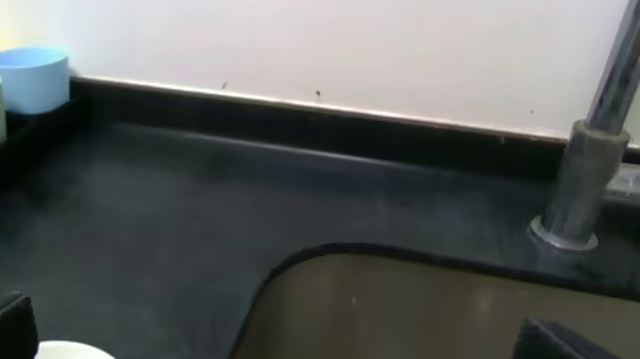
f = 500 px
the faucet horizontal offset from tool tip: 22.9 cm to the right
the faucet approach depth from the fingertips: 23.3 cm
